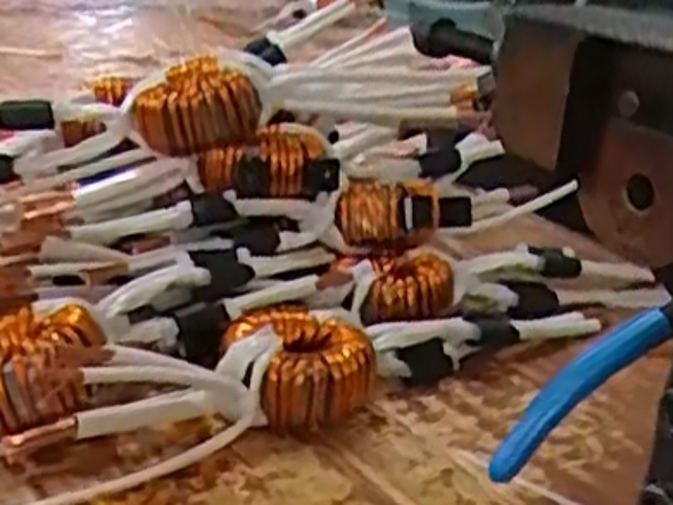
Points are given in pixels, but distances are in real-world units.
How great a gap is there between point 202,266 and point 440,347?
147mm

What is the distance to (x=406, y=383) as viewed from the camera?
0.609 metres

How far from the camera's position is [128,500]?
18.36 inches

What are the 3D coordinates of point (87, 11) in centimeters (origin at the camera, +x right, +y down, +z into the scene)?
(-40.2, -39.0, 169.8)

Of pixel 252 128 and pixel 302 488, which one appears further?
pixel 252 128

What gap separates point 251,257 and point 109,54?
0.851m

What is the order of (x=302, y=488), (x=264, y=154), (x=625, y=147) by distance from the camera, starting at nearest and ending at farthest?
(x=625, y=147) → (x=302, y=488) → (x=264, y=154)

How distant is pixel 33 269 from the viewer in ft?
1.839

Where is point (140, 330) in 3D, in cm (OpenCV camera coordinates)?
(-10.4, 4.1, 55.3)

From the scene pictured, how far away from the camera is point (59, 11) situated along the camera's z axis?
166.0cm

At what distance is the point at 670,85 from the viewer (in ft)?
0.800

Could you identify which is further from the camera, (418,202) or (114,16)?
(114,16)

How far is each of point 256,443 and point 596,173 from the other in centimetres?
30.6

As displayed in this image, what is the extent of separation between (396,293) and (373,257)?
0.035 m

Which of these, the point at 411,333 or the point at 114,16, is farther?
the point at 114,16

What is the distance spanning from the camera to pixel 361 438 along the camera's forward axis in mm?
545

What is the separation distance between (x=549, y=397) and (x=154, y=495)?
0.205 metres

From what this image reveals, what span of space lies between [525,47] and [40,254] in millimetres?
353

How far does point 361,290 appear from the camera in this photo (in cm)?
63.4

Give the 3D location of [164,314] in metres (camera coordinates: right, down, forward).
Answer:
(-0.094, 0.034, 0.576)

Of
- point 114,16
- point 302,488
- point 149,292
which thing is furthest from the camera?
point 114,16

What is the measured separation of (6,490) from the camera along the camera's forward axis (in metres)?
0.472

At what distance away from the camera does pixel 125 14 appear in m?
1.730
